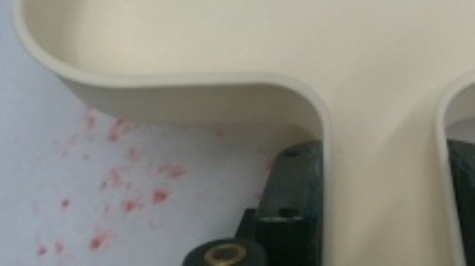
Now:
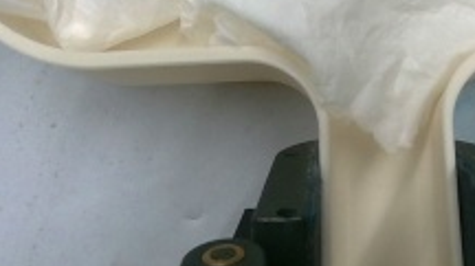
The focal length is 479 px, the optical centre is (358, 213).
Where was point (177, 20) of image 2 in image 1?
out of view
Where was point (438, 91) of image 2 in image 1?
moved
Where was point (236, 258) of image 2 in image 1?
on the gripper
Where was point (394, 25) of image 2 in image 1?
out of view
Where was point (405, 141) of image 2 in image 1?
moved
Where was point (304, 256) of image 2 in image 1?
on the gripper
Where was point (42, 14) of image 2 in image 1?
out of view
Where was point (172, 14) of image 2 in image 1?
out of view
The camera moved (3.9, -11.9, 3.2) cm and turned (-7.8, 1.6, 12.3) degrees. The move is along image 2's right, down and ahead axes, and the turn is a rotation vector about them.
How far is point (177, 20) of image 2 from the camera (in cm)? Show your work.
Match in image 1: out of view, so can't triangulate
Estimated depth ≈ 10.3 cm
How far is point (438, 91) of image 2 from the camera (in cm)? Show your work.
Match in image 1: it moved, so can't triangulate
Estimated depth ≈ 9.0 cm
